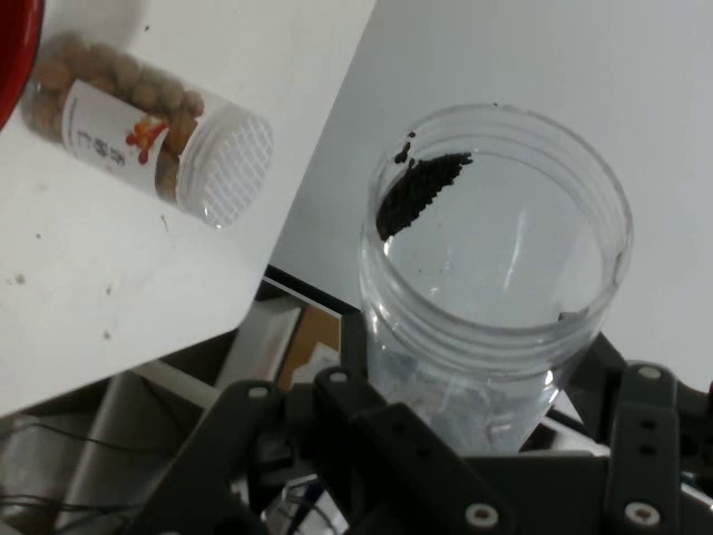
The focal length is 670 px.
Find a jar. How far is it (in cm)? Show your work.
Location: (174, 139)
Edge pixels: (121, 178), (172, 76)
Size in pixels = √((172 − 121)² + (178 − 76)²) = 114 px
Physical size ≈ 6.1 cm
Distance = focal length × physical size / size in pixels = 670 × 6.1 / 114 = 35.9 cm
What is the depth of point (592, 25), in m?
0.92
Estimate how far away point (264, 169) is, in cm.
38.5
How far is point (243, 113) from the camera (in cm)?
34.6
